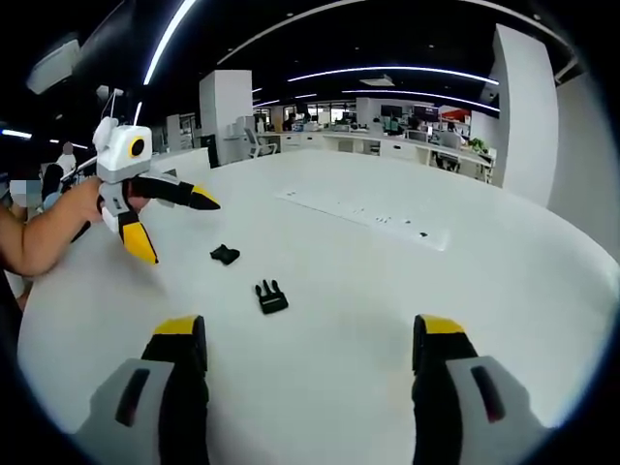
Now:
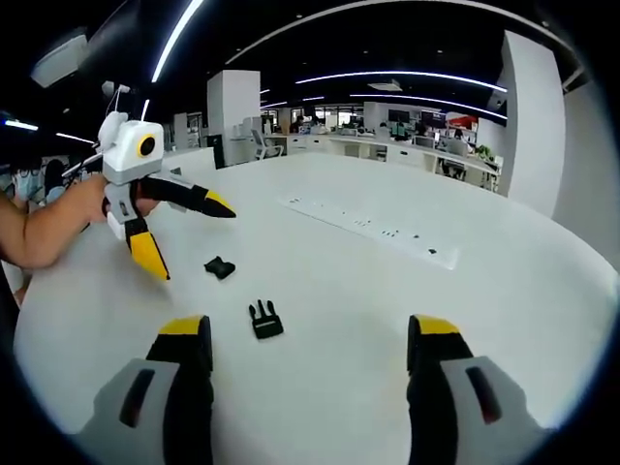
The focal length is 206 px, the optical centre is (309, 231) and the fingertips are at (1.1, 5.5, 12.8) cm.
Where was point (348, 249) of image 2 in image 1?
[344, 234]
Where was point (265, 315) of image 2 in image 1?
[271, 292]
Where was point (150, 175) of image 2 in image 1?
[140, 175]
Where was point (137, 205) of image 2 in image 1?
[129, 202]
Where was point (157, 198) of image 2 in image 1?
[147, 195]
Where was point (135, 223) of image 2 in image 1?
[127, 215]
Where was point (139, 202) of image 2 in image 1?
[130, 200]
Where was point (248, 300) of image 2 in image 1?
[254, 281]
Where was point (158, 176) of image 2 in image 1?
[147, 175]
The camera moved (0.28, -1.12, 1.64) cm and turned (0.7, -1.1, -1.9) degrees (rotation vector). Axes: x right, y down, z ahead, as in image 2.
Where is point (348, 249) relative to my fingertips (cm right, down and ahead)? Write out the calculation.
Same point in image 1: (344, 234)
Lens distortion: small
Without the rotation = (344, 234) rotated by (-0.7, 1.1, 1.9) degrees = (348, 238)
Shift in y = 238 - 249 = -11 px
Pixels from centre = 238 - 231 = 7 px
Depth = (focal length * move down - pixels from centre * move ahead) / shift = (206 * (-1.12) - 7 * 1.64) / (-11) = (-230.72 - 11.48) / (-11) = -242.2 / (-11) = 22.0 cm
Right of the camera = (x - centre x) * depth / focal length = (348 - 309) * 22.0 / 206 = 4.2 cm
Down from the camera = (y - centre y) * depth / focal length = (249 - 231) * 22.0 / 206 = 1.9 cm
From the fingertips = (right, down, depth) - fingertips = (4.2, 1.9, 22.0) - (1.1, 5.5, 12.8) = (3.1, -3.6, 9.2) cm
Is that point where the fingertips would close? no
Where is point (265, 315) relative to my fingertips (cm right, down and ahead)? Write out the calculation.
Same point in image 1: (271, 292)
Lens distortion: too large to triangulate
Estimated depth ≈ 13.7 cm
Right of the camera ≈ -3.1 cm
Down from the camera ≈ 6.0 cm
From the fingertips = (right, down, depth) - fingertips = (-3.1, 6.0, 13.7) - (1.1, 5.5, 12.8) = (-4.2, 0.5, 0.9) cm
Is that point where the fingertips would close? maybe
